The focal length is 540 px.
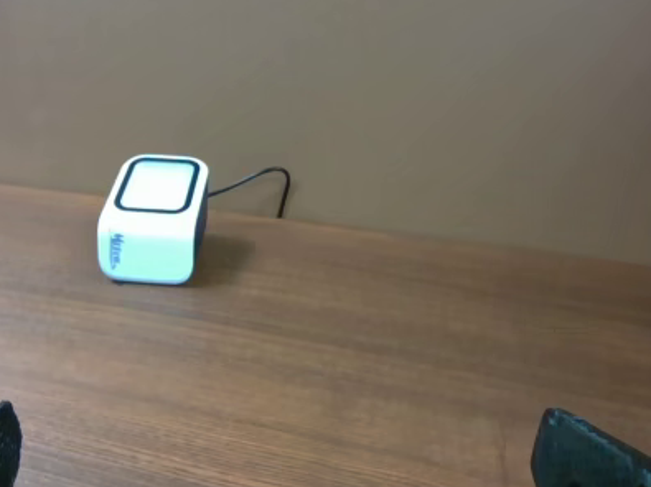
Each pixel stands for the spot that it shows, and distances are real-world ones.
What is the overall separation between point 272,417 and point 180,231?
0.194 m

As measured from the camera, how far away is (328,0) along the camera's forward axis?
53.9cm

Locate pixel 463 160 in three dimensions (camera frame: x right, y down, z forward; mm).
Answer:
(148, -91, 595)

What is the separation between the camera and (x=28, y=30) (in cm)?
58.7

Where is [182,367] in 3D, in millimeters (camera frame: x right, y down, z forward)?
(-106, 91, 385)

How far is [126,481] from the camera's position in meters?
0.294

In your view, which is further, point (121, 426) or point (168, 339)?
point (168, 339)

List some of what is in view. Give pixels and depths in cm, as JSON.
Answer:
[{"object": "beige wall", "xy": [447, 76], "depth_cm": 55.8}, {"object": "scanner", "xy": [154, 217], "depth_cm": 46.8}]

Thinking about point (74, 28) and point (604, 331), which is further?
point (74, 28)

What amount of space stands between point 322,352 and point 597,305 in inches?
11.03

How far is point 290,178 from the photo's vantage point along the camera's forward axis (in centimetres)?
62.8

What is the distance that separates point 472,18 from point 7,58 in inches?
20.83

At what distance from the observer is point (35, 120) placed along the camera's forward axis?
635 mm

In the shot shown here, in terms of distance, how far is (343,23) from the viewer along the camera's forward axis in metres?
0.547

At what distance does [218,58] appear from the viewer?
0.576 meters

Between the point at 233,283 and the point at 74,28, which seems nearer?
the point at 233,283

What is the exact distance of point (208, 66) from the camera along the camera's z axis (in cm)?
58.1

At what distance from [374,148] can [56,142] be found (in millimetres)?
396
